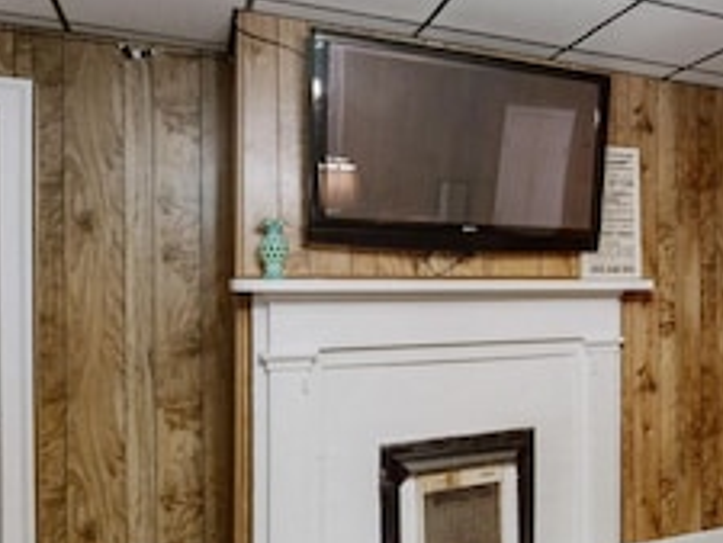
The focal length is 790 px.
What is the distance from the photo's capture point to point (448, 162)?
319 cm

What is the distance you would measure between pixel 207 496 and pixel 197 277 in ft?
3.08

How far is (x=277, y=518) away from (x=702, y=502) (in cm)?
207

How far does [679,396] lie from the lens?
12.0 feet

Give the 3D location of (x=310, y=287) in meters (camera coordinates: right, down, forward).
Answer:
(-0.14, 0.06, 3.10)

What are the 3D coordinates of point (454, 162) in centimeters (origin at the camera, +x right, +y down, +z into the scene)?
(40, -44, 320)

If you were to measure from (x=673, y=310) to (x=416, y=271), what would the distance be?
4.39 feet

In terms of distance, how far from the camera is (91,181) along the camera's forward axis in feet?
12.0

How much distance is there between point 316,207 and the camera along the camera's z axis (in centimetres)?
314

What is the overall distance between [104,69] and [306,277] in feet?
4.04

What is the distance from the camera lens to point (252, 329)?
10.6 ft

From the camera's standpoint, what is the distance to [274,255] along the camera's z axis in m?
3.15

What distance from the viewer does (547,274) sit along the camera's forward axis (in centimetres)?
352

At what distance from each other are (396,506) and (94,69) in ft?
7.04

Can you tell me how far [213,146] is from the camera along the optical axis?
3718 millimetres

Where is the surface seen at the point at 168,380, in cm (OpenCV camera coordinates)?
(-73, 46, 368)

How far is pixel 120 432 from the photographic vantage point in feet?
12.0

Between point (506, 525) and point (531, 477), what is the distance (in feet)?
0.75
